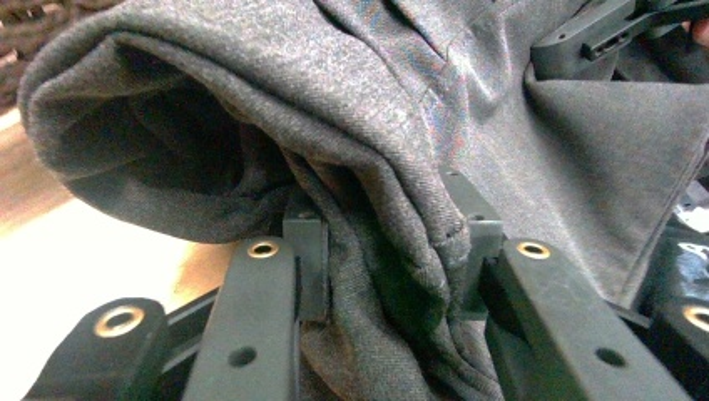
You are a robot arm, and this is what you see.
which one closer to camera, the spot at 385,122 or the spot at 505,84?
1: the spot at 385,122
2: the spot at 505,84
1: the spot at 385,122
How far does the camera sit from the spot at 219,147?
1: 6.9cm
2: 3.4cm
3: 9.7cm
4: 4.9cm
3: 9.7cm
How far does the camera sit from the spot at 360,99?
1: 14.0cm
2: 1.5cm
3: 3.2cm
4: 6.7cm
4: 6.7cm
Which is nearest the camera out of the spot at 149,60 and the spot at 505,107?
1: the spot at 149,60
2: the spot at 505,107
1: the spot at 149,60
what is distance of the spot at 345,241 to the camera
1: 4.8cm
2: 1.7cm
3: 8.2cm
4: 2.9cm
3: 8.2cm
Measure the straight-line distance from the spot at 385,122 to the spot at 345,241.
1: 2.8cm
2: 1.3cm
1: 2.8cm
